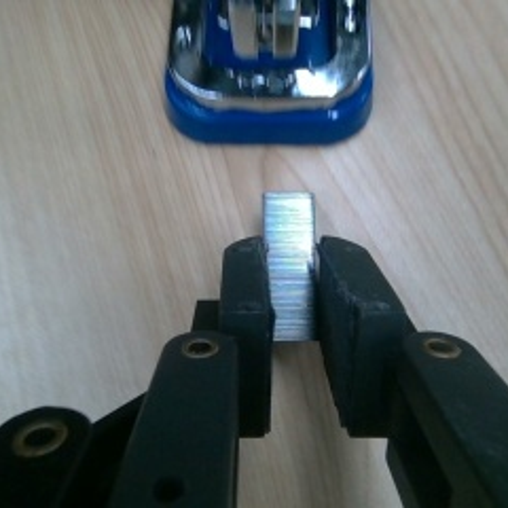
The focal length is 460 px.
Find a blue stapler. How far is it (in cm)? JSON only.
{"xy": [269, 58], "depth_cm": 11.7}
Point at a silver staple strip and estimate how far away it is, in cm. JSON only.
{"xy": [288, 206], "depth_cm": 10.0}
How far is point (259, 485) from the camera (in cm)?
10.5
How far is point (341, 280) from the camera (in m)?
0.080
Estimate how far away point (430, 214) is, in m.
0.122
